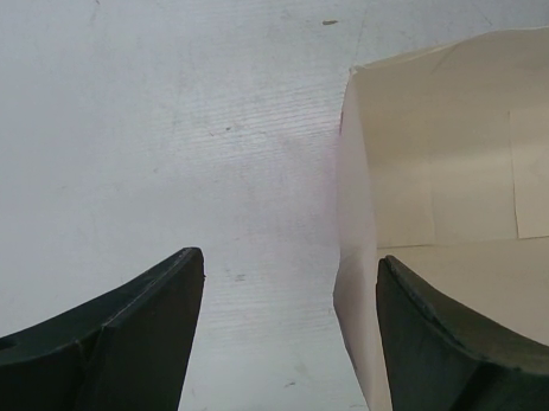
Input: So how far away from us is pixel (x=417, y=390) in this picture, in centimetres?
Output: 9.1 cm
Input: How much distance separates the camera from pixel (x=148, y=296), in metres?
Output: 0.104 m
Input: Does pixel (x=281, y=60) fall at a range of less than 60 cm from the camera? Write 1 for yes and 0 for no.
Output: 1
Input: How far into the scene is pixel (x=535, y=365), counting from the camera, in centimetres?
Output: 6.2 cm
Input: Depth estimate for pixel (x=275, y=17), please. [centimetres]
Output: 39.5 cm
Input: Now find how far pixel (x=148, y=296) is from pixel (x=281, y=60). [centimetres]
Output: 32.8 cm
